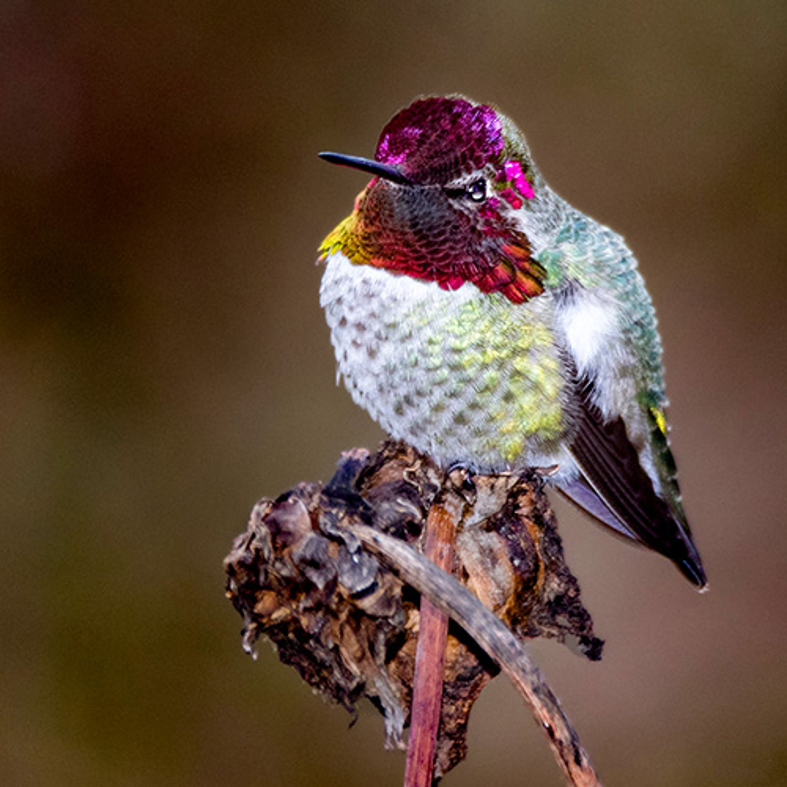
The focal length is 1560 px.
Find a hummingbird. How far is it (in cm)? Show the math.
Location: (502, 321)
Edge pixels: (380, 137), (701, 586)
Size in pixels = sqrt((701 - 380)^2 + (586 - 137)^2) = 552 px
Actual size: about 7.5 cm
Distance = focal length * actual size / size in pixels = 1560 * 7.5 / 552 = 21.2 cm
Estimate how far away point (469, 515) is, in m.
0.181
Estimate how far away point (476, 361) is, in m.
0.207
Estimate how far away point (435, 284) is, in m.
0.208
